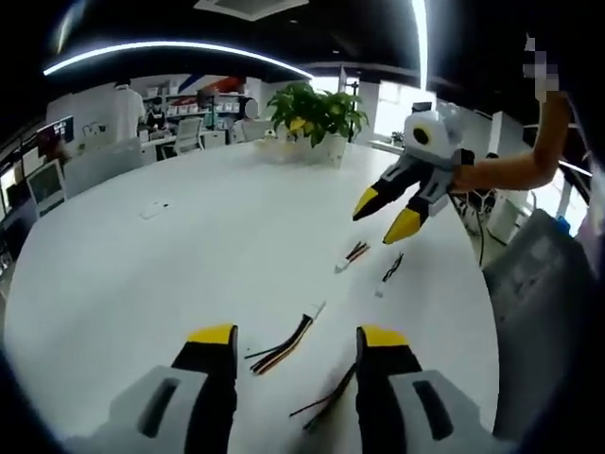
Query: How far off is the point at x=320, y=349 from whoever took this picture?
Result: approximately 14.4cm
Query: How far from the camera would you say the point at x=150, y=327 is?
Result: approximately 13.1cm
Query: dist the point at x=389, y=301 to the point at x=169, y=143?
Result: approximately 313.8cm
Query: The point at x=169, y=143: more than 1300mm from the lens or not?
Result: yes
